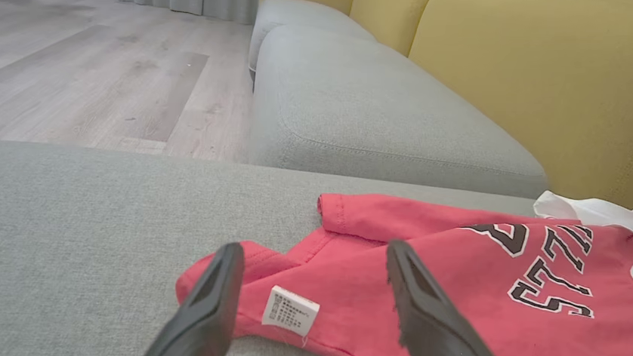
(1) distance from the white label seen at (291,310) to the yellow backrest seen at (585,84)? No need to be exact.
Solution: 82 centimeters
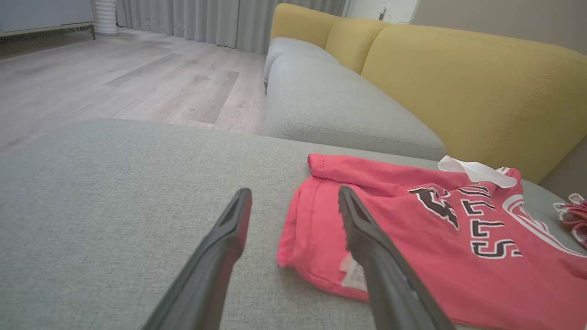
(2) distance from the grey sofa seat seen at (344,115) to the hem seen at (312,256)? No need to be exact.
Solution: 54 centimeters
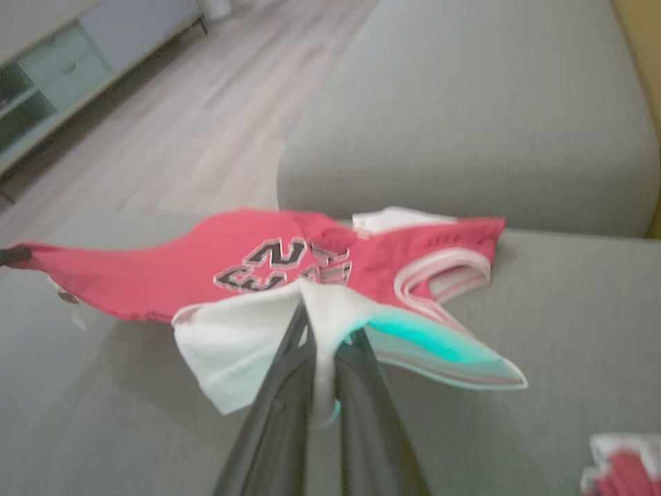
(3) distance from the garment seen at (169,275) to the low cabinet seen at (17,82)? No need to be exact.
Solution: 220 centimeters
